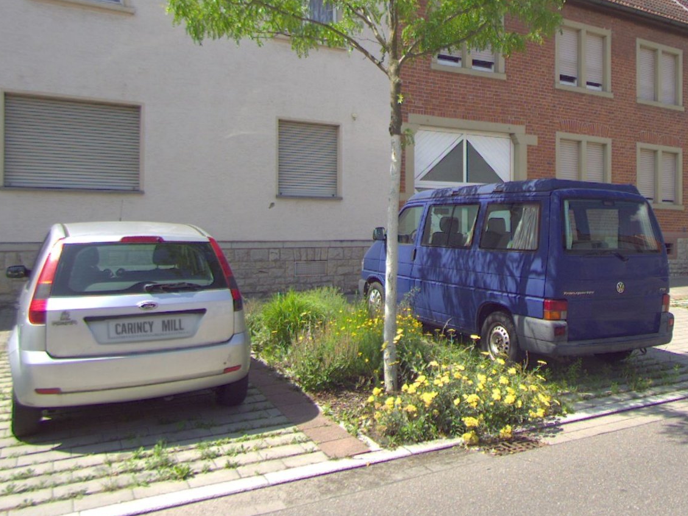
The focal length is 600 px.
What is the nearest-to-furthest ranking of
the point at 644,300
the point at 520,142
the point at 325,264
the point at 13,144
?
1. the point at 644,300
2. the point at 13,144
3. the point at 325,264
4. the point at 520,142

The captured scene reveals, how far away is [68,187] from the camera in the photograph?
10392mm

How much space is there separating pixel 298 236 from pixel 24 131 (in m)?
4.93

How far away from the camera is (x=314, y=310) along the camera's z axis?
7.18 m

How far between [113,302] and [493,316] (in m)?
3.67

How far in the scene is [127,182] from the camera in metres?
10.9

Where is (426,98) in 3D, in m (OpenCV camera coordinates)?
(1.88, -3.48, 13.34)

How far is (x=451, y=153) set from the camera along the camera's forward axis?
13916mm

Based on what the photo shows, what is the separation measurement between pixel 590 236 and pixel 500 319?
62.0 inches

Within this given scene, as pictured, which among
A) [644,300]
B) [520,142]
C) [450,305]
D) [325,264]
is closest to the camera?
[644,300]

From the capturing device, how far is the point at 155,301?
4.35m

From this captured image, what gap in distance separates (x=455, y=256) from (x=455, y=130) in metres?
7.80

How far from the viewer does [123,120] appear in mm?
10853

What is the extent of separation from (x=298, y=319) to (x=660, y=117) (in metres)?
14.7

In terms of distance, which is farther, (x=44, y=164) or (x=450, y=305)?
(x=44, y=164)

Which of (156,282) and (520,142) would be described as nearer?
(156,282)

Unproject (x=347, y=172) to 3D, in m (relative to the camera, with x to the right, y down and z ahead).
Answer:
(0.09, -1.73, 12.57)

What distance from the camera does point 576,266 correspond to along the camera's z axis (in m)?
5.57

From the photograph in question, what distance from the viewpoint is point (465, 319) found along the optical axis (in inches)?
262

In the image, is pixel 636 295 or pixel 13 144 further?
pixel 13 144

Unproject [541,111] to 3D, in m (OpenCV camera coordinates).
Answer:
(5.07, -3.60, 14.77)

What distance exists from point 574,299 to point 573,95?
11395mm

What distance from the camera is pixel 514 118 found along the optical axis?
1439 cm
